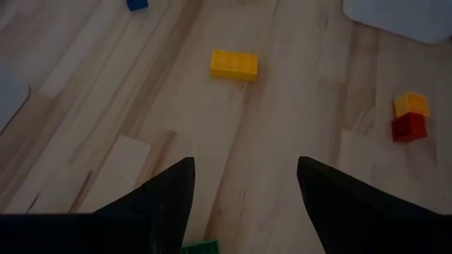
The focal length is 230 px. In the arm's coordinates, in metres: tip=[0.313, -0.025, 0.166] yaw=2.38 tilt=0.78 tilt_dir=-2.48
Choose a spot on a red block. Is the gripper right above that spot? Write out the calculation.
Red block: at (408, 128)
Going straight down, the gripper lands at: (217, 206)
Offset right in the image ~ 0.248 m
Offset up in the image ~ 0.095 m
Image right, in the arm's axes = (cos(yaw), sin(yaw)) = (cos(2.38), sin(2.38)) = (-0.724, 0.690)
Image up, in the arm's axes = (-sin(yaw), cos(yaw)) = (-0.690, -0.724)
Move = offset right * image right + offset up * image up = 0.248 * (-0.724, 0.690) + 0.095 * (-0.690, -0.724) = (-0.245, 0.102) m
Target = tip + move = (0.313, -0.025) + (-0.245, 0.102) = (0.068, 0.077) m
Length of the move = sqrt((-0.245)**2 + 0.102**2) = 0.265 m
Lined up (within 0.02 m)? 0.265 >= 0.02, so no
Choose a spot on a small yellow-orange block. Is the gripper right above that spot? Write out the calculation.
Small yellow-orange block: at (233, 64)
Going straight down, the gripper lands at: (217, 206)
Offset right in the image ~ 0.016 m
Offset up in the image ~ 0.179 m
Image right, in the arm's axes = (cos(yaw), sin(yaw)) = (cos(2.38), sin(2.38)) = (-0.724, 0.690)
Image up, in the arm's axes = (-sin(yaw), cos(yaw)) = (-0.690, -0.724)
Move = offset right * image right + offset up * image up = 0.016 * (-0.724, 0.690) + 0.179 * (-0.690, -0.724) = (-0.135, -0.119) m
Target = tip + move = (0.313, -0.025) + (-0.135, -0.119) = (0.178, -0.144) m
Length of the move = sqrt((-0.135)**2 + (-0.119)**2) = 0.180 m
Lined up (within 0.02 m)? 0.180 >= 0.02, so no
